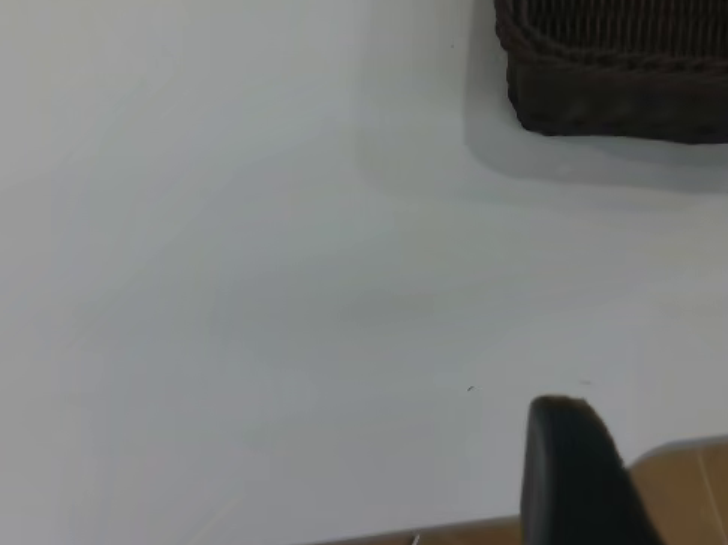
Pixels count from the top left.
Prompt: Checking: how far is the spot at (703, 145) from the black basket located at (653, 17)?
Response: 87 mm

Prompt: Need depth of the black basket located at (653, 17) from the camera.
Response: 560 mm

Prompt: Is it the spot at (703, 145) or the spot at (358, 494) that's closer to the camera?
Response: the spot at (358, 494)

Prompt: Depth estimate for the spot at (535, 181), please.
Response: 534 mm

Prompt: Compute the depth of the spot at (465, 446) in camera coordinates.
Response: 475 mm

